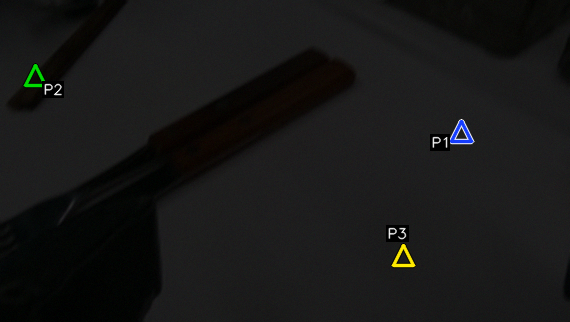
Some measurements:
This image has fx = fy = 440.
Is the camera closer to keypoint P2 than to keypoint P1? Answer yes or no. No
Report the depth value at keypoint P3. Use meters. 0.15
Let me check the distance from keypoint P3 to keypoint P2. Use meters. 0.23
